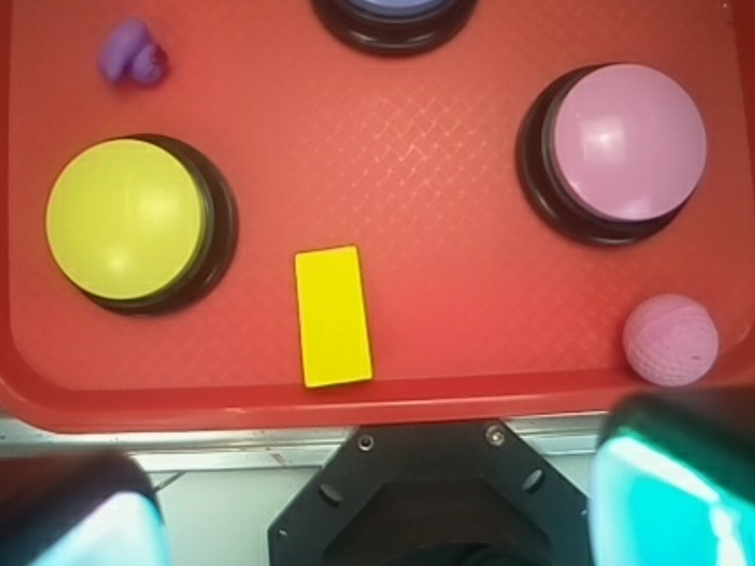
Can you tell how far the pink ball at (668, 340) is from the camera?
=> 9.7 inches
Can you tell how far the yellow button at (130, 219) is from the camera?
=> 9.6 inches
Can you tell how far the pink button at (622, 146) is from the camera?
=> 9.8 inches
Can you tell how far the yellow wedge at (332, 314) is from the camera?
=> 10.3 inches
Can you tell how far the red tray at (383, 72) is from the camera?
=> 11.1 inches
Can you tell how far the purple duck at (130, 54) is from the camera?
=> 10.2 inches
